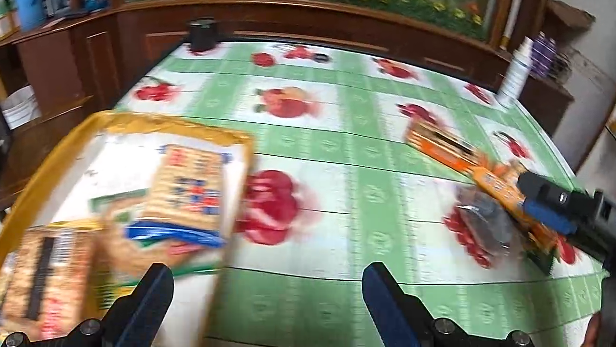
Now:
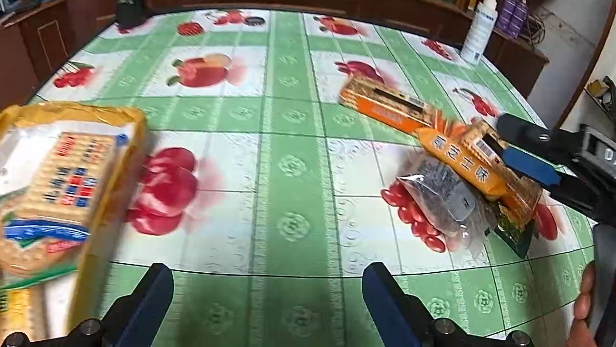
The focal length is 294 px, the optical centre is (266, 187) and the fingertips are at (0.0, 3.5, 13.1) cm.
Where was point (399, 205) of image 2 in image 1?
[456, 230]
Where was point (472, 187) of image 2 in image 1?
[511, 217]
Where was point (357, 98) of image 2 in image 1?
[421, 139]
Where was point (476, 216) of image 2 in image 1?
[513, 241]
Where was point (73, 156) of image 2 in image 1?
[186, 167]
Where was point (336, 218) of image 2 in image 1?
[411, 238]
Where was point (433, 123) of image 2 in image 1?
[480, 164]
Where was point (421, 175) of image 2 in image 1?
[474, 206]
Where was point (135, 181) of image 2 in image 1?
[242, 197]
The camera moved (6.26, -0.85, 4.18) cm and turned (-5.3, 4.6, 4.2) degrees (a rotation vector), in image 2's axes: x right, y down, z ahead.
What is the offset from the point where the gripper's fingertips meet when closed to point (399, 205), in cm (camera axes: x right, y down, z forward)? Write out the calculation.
Same point in image 1: (456, 230)
Lens distortion: too large to triangulate
Depth: about 22.2 cm
Right of the camera: about 10.9 cm
Down from the camera: about 1.5 cm
From the fingertips = (right, down, depth) - fingertips = (10.9, 1.5, 22.2) - (0.0, 3.5, 13.1) = (10.9, -2.0, 9.1) cm
Between the fingers? no
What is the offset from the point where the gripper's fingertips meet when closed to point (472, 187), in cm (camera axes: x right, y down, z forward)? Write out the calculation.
Same point in image 1: (511, 217)
Lens distortion: too large to triangulate
Depth: about 18.9 cm
Right of the camera: about 16.2 cm
Down from the camera: about 0.0 cm
From the fingertips = (right, down, depth) - fingertips = (16.2, 0.0, 18.9) - (0.0, 3.5, 13.1) = (16.2, -3.5, 5.8) cm
Between the fingers? no
